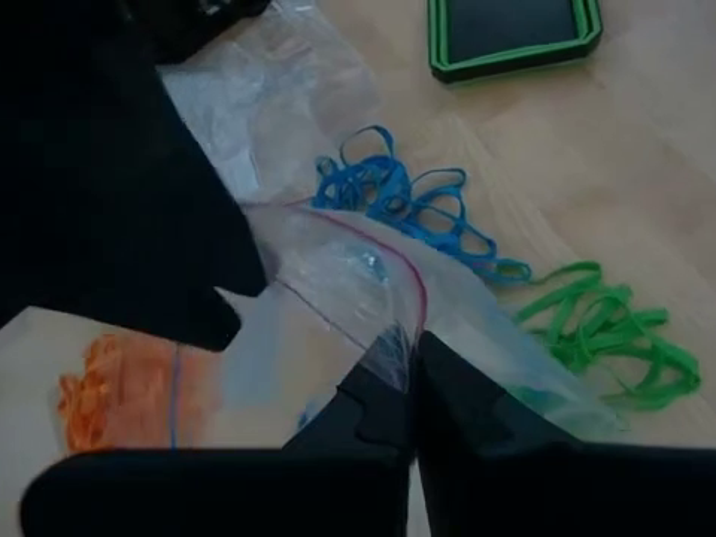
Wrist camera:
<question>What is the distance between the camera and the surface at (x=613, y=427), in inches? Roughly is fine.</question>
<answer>About 10 inches</answer>
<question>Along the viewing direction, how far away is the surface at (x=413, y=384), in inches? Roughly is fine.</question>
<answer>About 3 inches</answer>
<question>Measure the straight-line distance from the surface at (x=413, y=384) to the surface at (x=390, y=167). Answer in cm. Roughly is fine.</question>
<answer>About 28 centimetres</answer>
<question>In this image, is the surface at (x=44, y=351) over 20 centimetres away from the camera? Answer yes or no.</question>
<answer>Yes</answer>
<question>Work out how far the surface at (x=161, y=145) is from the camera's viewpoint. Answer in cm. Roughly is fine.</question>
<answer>About 11 centimetres</answer>
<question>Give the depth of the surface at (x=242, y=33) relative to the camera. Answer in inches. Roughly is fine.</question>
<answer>About 17 inches</answer>
